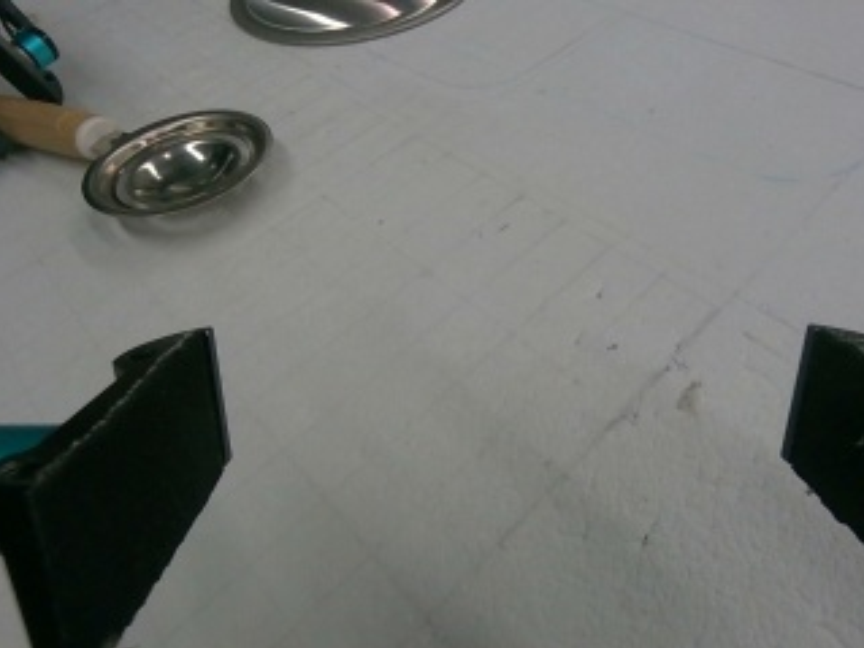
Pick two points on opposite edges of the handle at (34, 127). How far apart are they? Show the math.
Physical size ≈ 1.9 cm
Edges: (31, 146), (39, 104)
Apparent size = sqrt((39 - 31)^2 + (146 - 104)^2) = 43 px
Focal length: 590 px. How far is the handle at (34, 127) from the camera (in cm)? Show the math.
Distance = focal length * physical size / apparent size = 590 * 1.9 / 43 = 26.1 cm
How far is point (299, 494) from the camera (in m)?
0.153
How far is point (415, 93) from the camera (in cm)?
26.3
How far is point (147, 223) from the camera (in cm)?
22.8
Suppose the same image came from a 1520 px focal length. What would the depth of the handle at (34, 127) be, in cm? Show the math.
Distance = focal length * physical size / apparent size = 1520 * 1.9 / 43 = 67.2 cm
